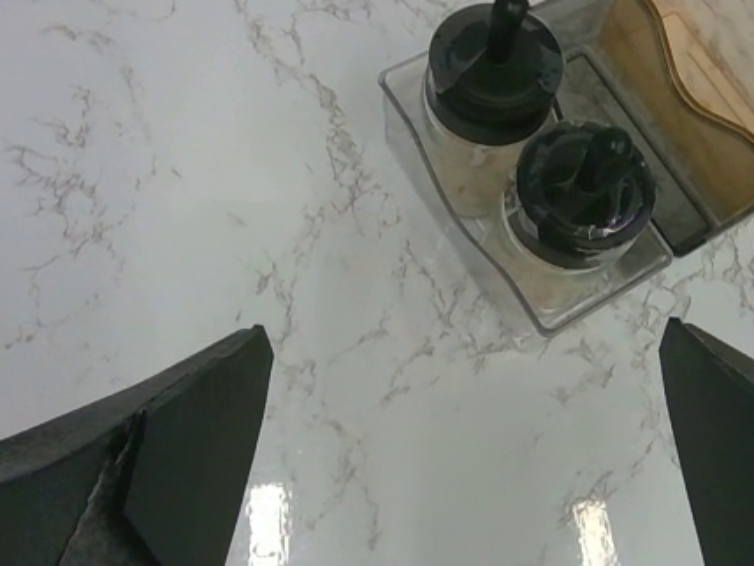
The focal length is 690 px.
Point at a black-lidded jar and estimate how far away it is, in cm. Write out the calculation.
Pixel: (493, 74)
Edge pixels: (426, 102), (552, 102)
Apparent size = 552 - 426 = 126 px
True size ≈ 5.6 cm
Distance = focal length * true size / apparent size = 690 * 5.6 / 126 = 30.7 cm
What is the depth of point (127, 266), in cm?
36.8
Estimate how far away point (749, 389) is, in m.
0.102
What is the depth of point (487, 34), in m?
0.305
